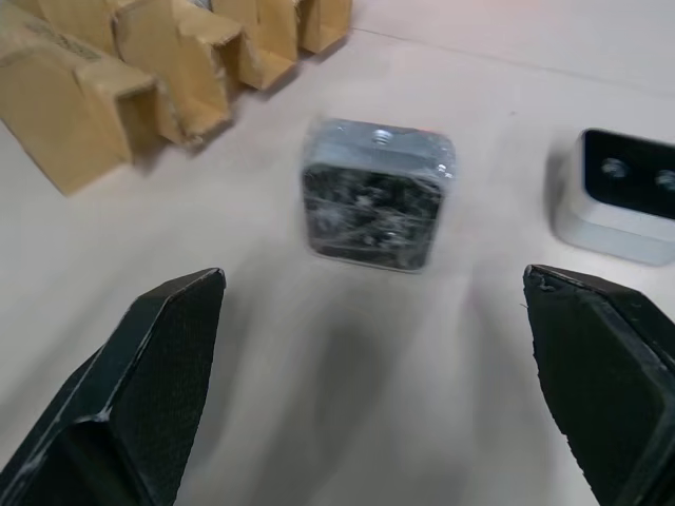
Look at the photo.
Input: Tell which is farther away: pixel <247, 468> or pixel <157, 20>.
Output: pixel <157, 20>
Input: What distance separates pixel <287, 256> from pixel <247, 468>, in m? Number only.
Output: 0.068
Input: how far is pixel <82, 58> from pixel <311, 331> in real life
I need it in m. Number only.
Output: 0.130
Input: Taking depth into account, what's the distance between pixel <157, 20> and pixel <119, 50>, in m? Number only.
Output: 0.021
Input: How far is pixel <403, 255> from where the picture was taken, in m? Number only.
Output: 0.137
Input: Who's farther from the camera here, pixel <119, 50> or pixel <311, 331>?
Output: pixel <119, 50>
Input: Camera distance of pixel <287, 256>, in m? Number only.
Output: 0.147
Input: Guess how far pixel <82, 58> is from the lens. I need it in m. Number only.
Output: 0.151
